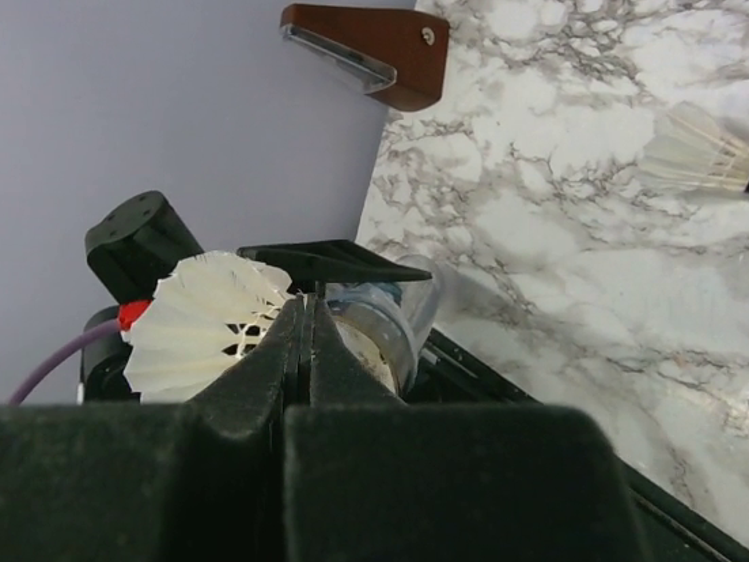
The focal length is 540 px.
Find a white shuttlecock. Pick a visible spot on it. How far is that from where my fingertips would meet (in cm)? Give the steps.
Where the fingertips would meet: at (308, 313), depth: about 14.9 cm
White shuttlecock: at (693, 154), depth: about 38.9 cm
Forward = object depth - fingertip depth = 38.9 - 14.9 = 24.0 cm
Right of the fingertips: about 27.5 cm
Down from the fingertips: about -8.4 cm
Distance = sqrt(forward^2 + right^2 + down^2) = sqrt(24.0^2 + 27.5^2 + (-8.4)^2) = 37.5 cm
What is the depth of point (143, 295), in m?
0.385
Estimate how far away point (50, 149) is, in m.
0.619
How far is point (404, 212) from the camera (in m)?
0.696
